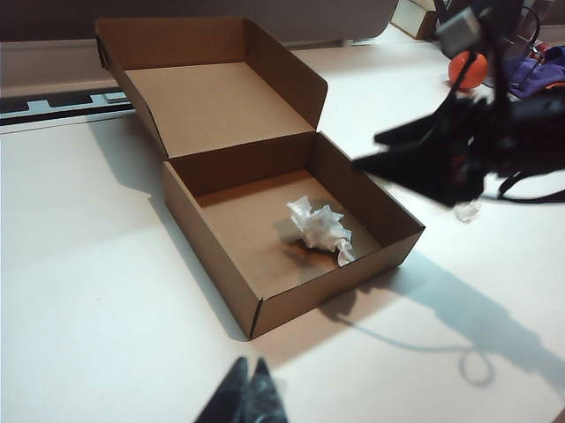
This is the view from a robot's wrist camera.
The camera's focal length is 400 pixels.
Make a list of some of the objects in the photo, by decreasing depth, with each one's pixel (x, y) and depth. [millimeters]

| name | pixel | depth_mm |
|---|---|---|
| purple fabric bag | [526, 78] | 888 |
| open cardboard box | [233, 113] | 491 |
| crumpled white tissue | [321, 228] | 419 |

